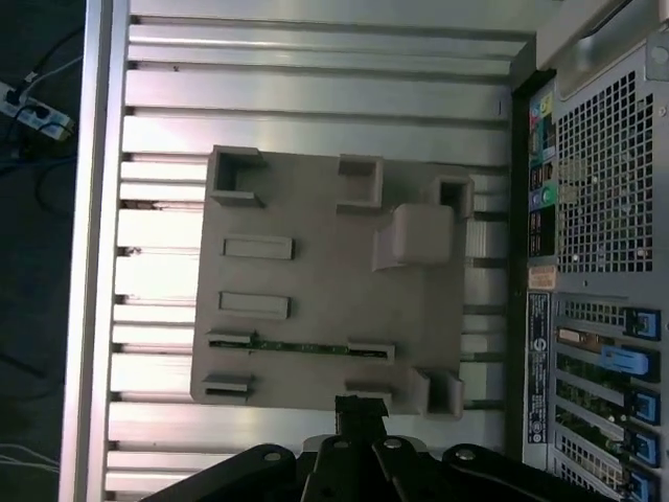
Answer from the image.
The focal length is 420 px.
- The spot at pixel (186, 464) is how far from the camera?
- 13.2 inches
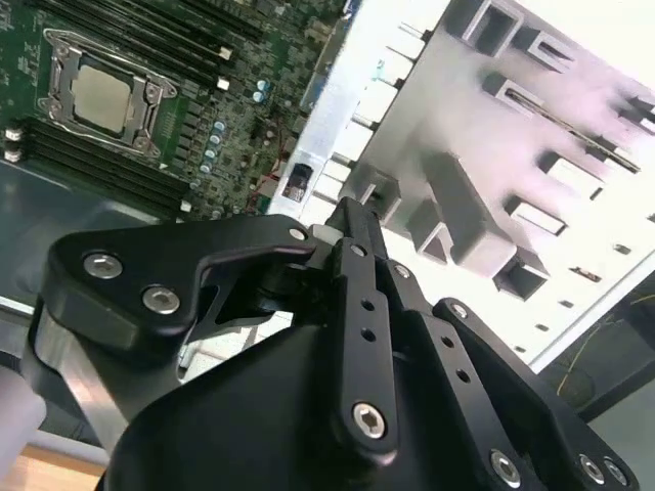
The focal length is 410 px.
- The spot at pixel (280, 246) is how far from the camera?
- 4.3 inches
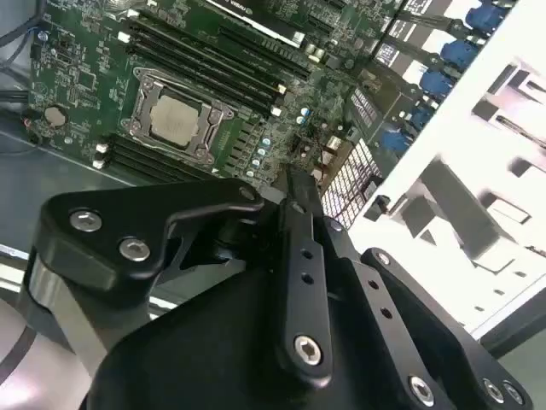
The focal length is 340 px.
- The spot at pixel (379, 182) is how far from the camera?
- 8.4 inches
